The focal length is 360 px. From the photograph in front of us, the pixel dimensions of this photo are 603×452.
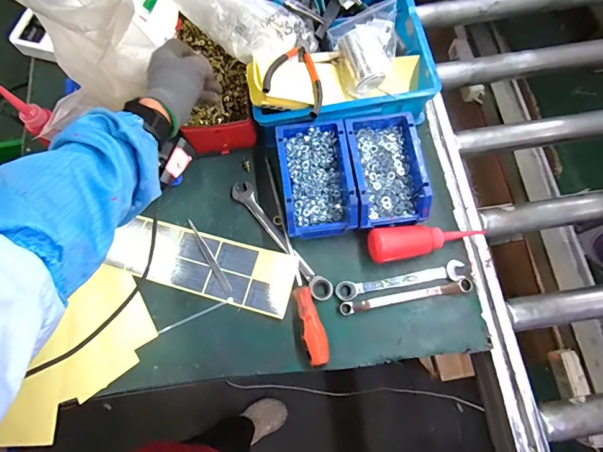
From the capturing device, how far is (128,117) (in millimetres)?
381

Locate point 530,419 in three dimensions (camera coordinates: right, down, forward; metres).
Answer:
(0.316, 0.267, 0.503)

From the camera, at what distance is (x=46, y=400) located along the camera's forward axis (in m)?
0.47

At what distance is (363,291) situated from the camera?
52.0cm

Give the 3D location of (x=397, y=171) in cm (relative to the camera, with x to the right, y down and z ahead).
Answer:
(14.5, -8.3, 54.5)

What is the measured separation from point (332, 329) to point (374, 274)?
10.3 cm

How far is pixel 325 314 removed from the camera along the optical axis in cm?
51.8

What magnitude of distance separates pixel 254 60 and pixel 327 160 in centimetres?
18.1

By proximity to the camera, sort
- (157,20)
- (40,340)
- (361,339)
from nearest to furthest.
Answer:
1. (40,340)
2. (361,339)
3. (157,20)

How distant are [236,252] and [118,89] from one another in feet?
0.90

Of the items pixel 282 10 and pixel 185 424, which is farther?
pixel 185 424

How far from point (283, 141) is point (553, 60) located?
56.5 centimetres

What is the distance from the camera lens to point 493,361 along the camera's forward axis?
1.731 ft

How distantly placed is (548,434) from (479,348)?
6.30 inches

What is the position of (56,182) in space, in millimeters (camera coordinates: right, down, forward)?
(-197, -35, 290)

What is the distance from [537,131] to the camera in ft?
2.13

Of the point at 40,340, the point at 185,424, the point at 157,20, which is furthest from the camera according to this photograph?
the point at 185,424

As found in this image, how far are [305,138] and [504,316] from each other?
397 millimetres

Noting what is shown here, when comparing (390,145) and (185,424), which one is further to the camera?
(185,424)

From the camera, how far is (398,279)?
531 mm

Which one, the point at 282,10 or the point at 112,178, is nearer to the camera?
the point at 112,178

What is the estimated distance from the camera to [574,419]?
509mm

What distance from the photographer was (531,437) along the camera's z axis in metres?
0.49
